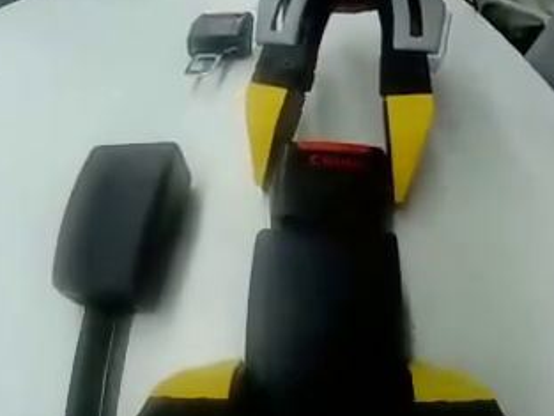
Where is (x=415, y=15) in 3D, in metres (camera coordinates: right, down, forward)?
(0.067, -0.095, 0.158)

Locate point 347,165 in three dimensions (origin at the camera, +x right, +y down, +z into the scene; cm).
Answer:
(2.9, -1.8, 15.3)

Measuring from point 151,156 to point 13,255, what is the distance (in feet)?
0.320

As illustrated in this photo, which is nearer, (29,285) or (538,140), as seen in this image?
(29,285)

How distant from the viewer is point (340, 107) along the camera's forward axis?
0.228m

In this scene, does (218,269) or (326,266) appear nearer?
(326,266)

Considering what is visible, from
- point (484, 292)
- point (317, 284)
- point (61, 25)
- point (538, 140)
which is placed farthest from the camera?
point (61, 25)

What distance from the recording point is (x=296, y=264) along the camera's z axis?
11.6 centimetres

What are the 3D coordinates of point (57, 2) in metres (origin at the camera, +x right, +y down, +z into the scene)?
(-0.404, -0.355, 0.511)

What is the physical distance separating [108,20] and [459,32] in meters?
0.401

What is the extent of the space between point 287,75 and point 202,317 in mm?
117

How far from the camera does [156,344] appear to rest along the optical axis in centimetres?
13.4

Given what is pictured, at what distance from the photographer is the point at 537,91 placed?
241 mm

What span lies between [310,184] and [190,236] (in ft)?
0.199

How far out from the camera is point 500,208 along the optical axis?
0.167 m

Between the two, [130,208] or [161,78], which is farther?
[161,78]

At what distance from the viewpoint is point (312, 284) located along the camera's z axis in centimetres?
11.1

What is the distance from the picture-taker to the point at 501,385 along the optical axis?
111 mm

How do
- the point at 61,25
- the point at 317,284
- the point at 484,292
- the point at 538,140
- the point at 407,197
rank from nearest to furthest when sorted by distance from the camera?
the point at 317,284 → the point at 484,292 → the point at 407,197 → the point at 538,140 → the point at 61,25

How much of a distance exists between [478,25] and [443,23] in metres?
0.240

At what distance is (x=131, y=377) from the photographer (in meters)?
0.124

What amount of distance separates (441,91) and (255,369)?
22.6 centimetres

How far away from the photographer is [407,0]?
159mm
